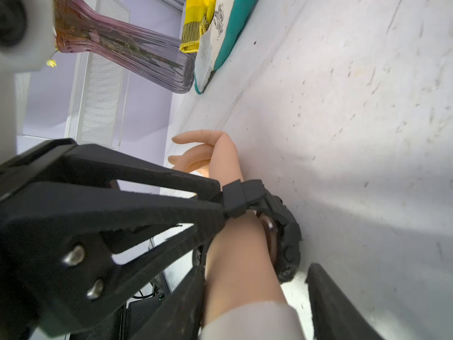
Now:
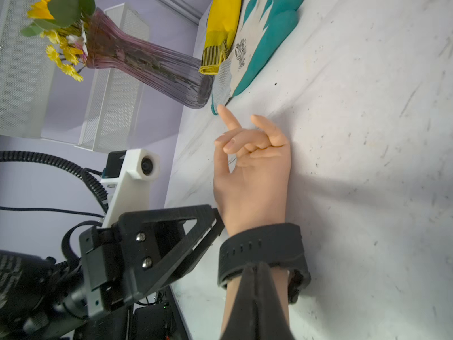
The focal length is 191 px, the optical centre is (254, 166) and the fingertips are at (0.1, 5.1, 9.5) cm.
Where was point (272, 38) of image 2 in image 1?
out of view
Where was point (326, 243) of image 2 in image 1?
[311, 197]
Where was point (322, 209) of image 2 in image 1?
[305, 161]
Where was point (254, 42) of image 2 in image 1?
[230, 2]
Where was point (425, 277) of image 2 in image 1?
[426, 210]
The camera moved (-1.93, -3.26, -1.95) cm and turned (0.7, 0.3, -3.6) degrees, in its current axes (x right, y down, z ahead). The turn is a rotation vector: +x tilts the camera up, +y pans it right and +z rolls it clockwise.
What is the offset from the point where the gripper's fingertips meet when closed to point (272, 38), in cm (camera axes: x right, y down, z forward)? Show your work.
Same point in image 1: out of view, so can't triangulate
Depth by eye ≈ 23.6 cm
Right of the camera ≈ 2.3 cm
Down from the camera ≈ -14.7 cm
From the fingertips = (right, down, depth) - fingertips = (2.3, -14.7, 23.6) - (0.1, 5.1, 9.5) = (2.2, -19.8, 14.1) cm
Would the fingertips close on that exact spot? no
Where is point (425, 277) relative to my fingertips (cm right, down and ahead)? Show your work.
Same point in image 1: (426, 210)
Lens distortion: small, but non-square pixels can throw off triangulation
Depth by eye ≈ 10.4 cm
Right of the camera ≈ 9.4 cm
Down from the camera ≈ 5.7 cm
From the fingertips = (right, down, depth) - fingertips = (9.4, 5.7, 10.4) - (0.1, 5.1, 9.5) = (9.3, 0.6, 0.9) cm
Would the fingertips close on that exact spot? no
